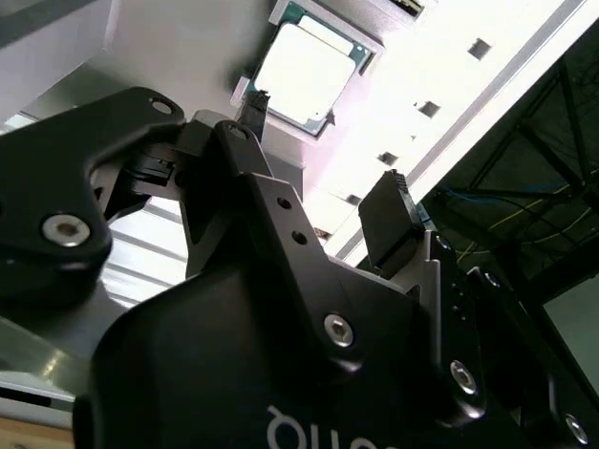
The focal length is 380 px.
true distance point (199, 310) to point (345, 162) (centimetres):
20
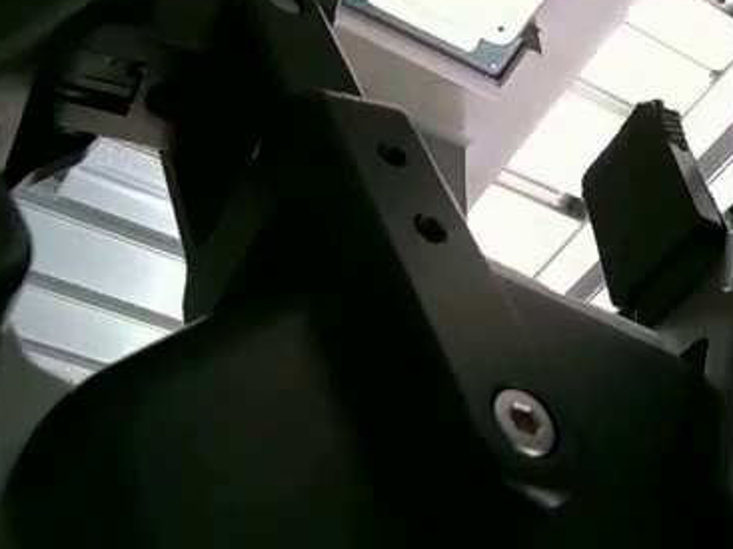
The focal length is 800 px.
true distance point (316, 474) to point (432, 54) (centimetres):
14
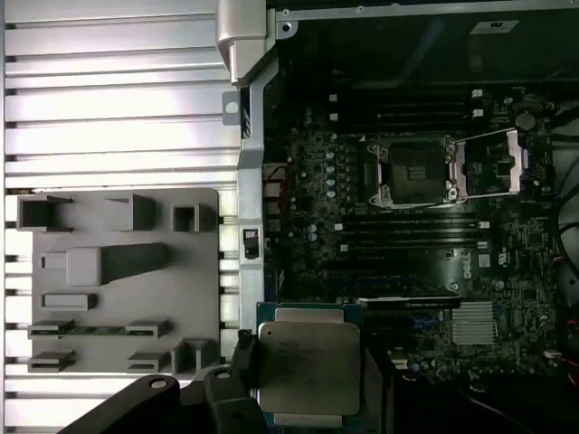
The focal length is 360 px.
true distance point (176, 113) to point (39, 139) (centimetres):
17
